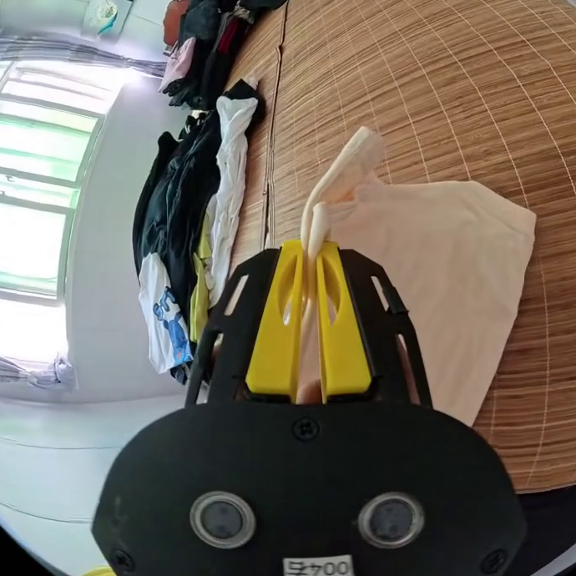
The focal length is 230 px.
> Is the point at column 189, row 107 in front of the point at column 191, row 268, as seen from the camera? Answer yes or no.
No.
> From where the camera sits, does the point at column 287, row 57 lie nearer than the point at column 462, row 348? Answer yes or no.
No.
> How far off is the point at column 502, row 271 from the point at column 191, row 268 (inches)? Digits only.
30.0
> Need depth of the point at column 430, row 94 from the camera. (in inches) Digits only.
9.4
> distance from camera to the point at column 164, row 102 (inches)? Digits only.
61.7
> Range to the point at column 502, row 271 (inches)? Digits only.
7.6
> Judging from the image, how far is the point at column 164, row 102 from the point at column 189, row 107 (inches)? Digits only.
45.3
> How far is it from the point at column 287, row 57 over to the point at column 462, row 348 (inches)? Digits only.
34.8
